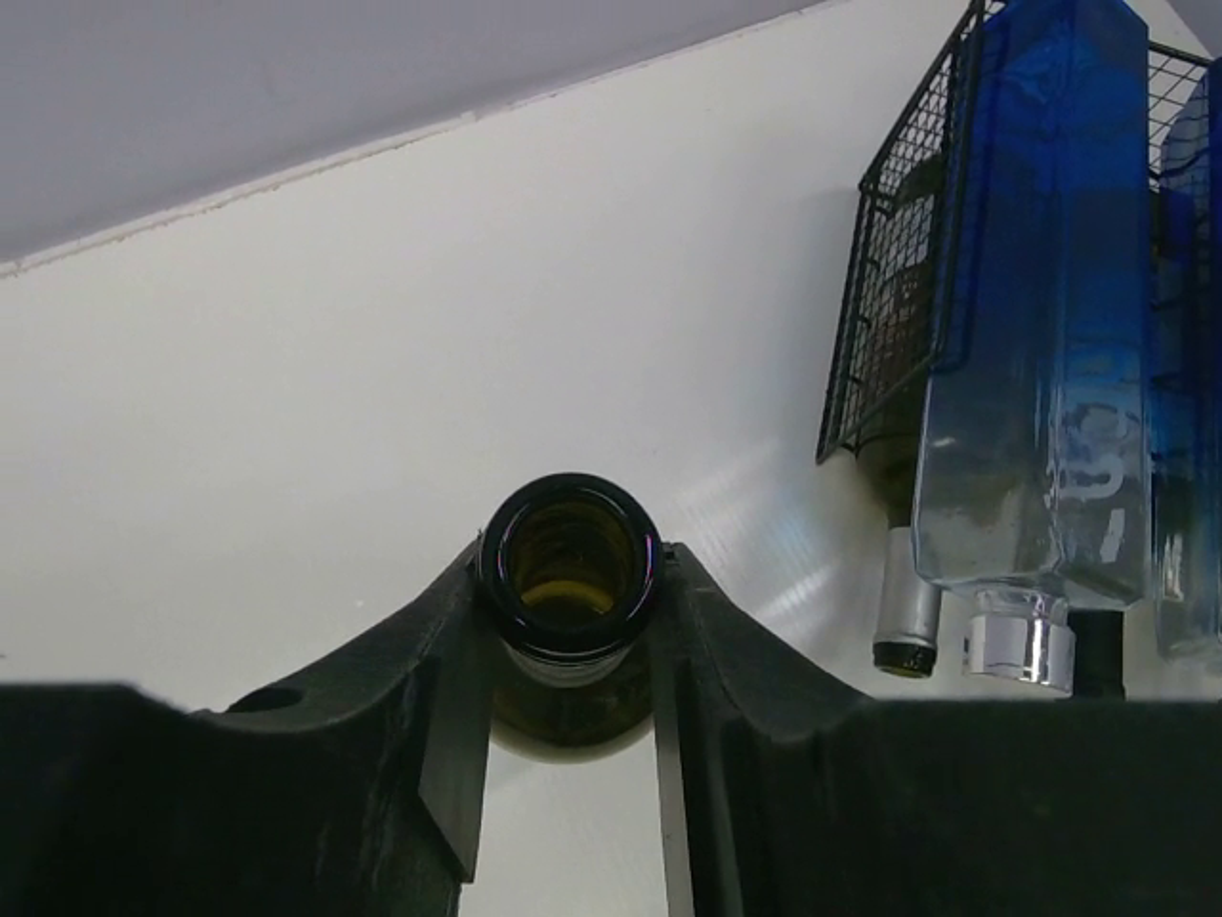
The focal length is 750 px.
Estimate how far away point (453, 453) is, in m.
0.407
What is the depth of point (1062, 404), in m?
0.264
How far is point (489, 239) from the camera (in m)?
0.447
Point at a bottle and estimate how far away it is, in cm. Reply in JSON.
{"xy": [569, 549], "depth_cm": 14.6}
